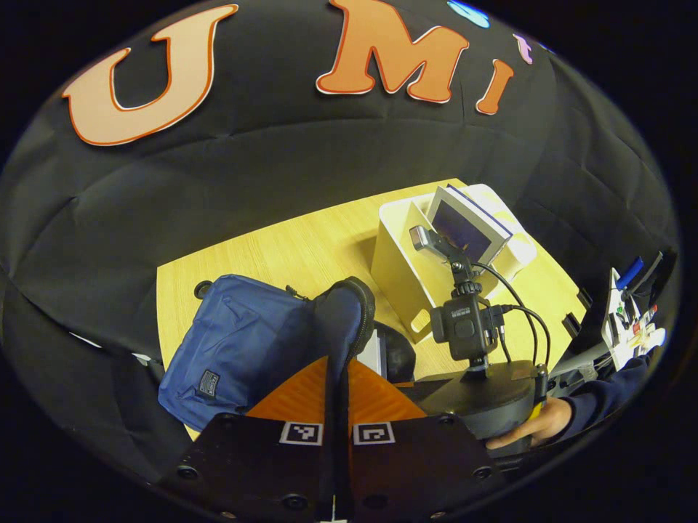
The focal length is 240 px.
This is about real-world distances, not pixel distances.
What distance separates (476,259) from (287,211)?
18.55 inches

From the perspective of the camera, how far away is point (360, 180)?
2.033 ft

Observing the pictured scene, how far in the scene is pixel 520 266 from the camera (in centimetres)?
42.9

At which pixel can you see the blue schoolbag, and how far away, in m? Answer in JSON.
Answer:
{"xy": [236, 341], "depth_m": 0.318}

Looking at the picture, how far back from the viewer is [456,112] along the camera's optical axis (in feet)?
1.652

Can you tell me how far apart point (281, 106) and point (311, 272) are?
0.409 m

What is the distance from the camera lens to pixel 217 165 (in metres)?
0.368

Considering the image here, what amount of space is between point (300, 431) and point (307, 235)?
0.572 m

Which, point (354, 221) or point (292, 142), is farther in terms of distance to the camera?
point (354, 221)

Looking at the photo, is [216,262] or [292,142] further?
[216,262]

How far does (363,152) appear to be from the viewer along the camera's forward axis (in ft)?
1.712

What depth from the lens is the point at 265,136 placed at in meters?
0.363

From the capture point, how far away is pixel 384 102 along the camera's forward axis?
39.9 centimetres

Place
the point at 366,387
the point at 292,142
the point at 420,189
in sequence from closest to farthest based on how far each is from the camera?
the point at 366,387 → the point at 292,142 → the point at 420,189

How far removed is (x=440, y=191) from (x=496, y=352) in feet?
1.391

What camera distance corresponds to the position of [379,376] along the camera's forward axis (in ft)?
0.367

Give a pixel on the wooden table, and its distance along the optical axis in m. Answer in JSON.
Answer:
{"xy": [273, 254], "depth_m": 0.555}

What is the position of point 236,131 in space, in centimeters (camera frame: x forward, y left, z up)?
(32.0, 19.4, 26.9)

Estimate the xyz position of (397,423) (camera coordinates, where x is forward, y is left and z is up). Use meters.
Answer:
(0.064, -0.019, -0.066)

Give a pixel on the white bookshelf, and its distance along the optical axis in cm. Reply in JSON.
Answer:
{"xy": [408, 261], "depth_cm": 37.1}
